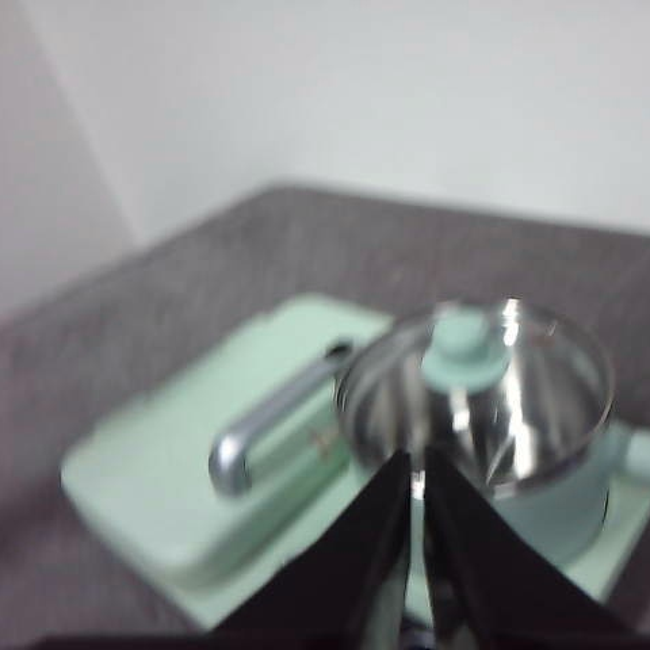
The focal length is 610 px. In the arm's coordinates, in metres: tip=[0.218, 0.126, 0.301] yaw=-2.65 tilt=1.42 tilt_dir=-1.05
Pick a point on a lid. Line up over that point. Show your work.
Lid: pixel (477, 362)
Going straight down, the gripper lands: below the picture
Error right in the picture ≈ 0.016 m
Error up in the picture ≈ 0.187 m
Picture right, in the arm's axes = (cos(yaw), sin(yaw)) = (cos(-2.65), sin(-2.65)) = (-0.882, -0.472)
Picture up, in the arm's axes = (-sin(yaw), cos(yaw)) = (0.472, -0.882)
Move = error right · picture right + error up · picture up = 0.016 · (-0.882, -0.472) + 0.187 · (0.472, -0.882) = (0.074, -0.172) m
Target = tip + move = (0.218, 0.126) + (0.074, -0.172) = (0.292, -0.046) m
Length of the move = √(0.074² + (-0.172)²) = 0.187 m
Lined up before moving (within 0.02 m)? 0.187 ≥ 0.02, so no
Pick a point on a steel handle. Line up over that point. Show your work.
Steel handle: pixel (228, 461)
Going straight down, the gripper lands: below the picture
Error right in the picture ≈ -0.140 m
Error up in the picture ≈ 0.184 m
Picture right, in the arm's axes = (cos(yaw), sin(yaw)) = (cos(-2.65), sin(-2.65)) = (-0.882, -0.472)
Picture up, in the arm's axes = (-sin(yaw), cos(yaw)) = (0.472, -0.882)
Move = error right · picture right + error up · picture up = -0.140 · (-0.882, -0.472) + 0.184 · (0.472, -0.882) = (0.210, -0.096) m
Target = tip + move = (0.218, 0.126) + (0.210, -0.096) = (0.428, 0.030) m
Length of the move = √(0.210² + (-0.096)²) = 0.231 m
Lined up before moving (within 0.02 m)? 0.231 ≥ 0.02, so no
